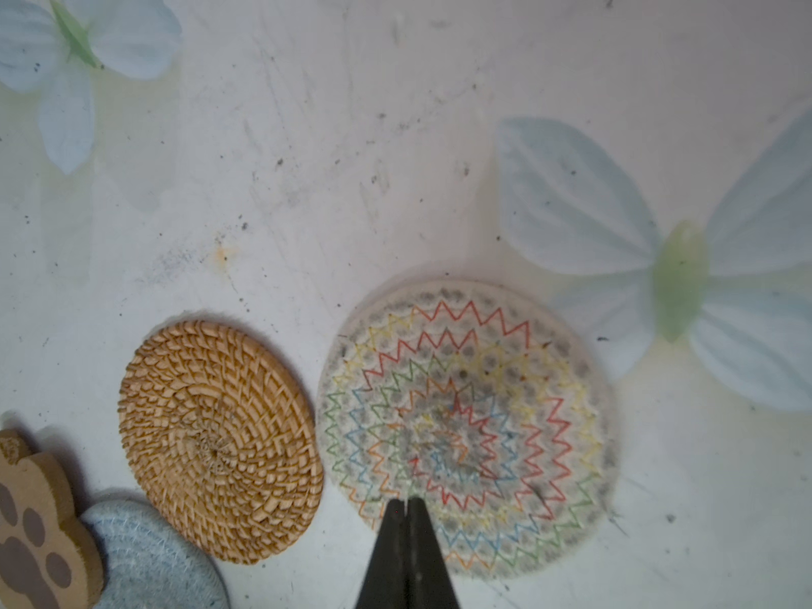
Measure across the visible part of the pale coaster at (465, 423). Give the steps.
Actual size ≈ 11.3 cm
Opposite edges: (331, 346), (610, 501)
Size in the image = √((610 - 331)² + (501 - 346)²) = 319 px
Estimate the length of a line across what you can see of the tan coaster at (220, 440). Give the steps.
Actual size ≈ 11.1 cm
Opposite edges: (151, 335), (293, 543)
Size in the image = √((293 - 151)² + (543 - 335)²) = 252 px
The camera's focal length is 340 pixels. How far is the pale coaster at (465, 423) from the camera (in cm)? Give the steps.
Depth = focal length × actual size / size in the image = 340 × 11.3 / 319 = 12.0 cm
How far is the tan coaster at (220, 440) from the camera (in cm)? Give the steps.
Depth = focal length × actual size / size in the image = 340 × 11.1 / 252 = 15.0 cm
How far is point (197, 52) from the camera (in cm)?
13.1
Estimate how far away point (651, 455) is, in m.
0.112
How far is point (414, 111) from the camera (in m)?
0.114
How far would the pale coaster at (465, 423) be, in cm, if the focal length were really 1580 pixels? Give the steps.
Depth = focal length × actual size / size in the image = 1580 × 11.3 / 319 = 56.0 cm
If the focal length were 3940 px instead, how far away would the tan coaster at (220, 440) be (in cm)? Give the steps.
Depth = focal length × actual size / size in the image = 3940 × 11.1 / 252 = 173.5 cm
